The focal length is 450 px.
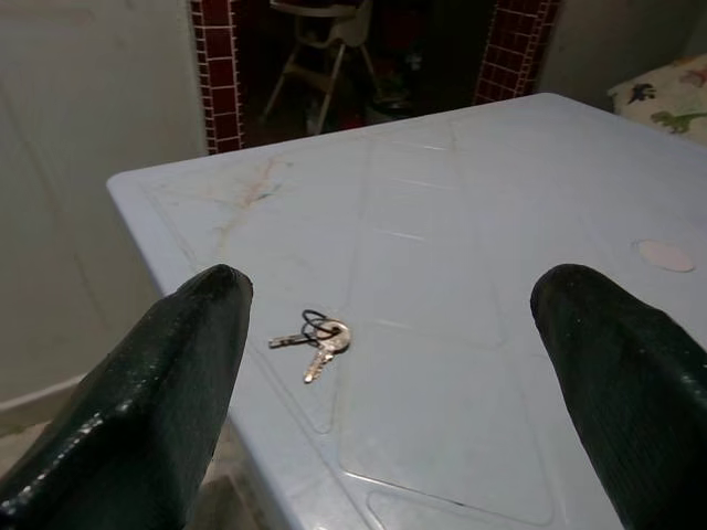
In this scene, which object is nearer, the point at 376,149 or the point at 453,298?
the point at 453,298

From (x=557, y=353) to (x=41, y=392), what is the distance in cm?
118.1

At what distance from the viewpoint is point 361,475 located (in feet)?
0.74

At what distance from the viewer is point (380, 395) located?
10.45 inches

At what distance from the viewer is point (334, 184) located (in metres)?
0.48

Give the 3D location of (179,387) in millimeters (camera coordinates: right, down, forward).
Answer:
(-25, 19, 65)

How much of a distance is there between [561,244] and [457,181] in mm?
141

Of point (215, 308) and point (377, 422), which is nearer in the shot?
point (215, 308)

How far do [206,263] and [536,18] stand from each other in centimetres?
121.8

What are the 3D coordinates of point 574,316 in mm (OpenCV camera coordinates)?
(43, 11, 86)

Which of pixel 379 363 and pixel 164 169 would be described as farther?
pixel 164 169

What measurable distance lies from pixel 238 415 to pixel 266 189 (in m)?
0.27

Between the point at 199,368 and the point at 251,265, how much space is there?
294 mm

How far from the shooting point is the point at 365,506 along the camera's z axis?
21.3 cm

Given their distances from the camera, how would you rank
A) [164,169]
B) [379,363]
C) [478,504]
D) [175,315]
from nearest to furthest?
[175,315]
[478,504]
[379,363]
[164,169]

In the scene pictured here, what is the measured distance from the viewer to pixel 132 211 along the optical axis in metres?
0.41

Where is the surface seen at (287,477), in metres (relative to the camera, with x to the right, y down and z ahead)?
(-0.031, 0.109, 0.222)

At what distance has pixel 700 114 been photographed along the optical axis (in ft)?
3.45

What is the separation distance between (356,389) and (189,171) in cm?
32.7

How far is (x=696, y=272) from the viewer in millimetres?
393

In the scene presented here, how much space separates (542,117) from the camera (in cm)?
78.9

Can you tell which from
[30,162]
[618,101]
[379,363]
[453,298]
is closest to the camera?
[379,363]

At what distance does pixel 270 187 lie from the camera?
0.47 metres
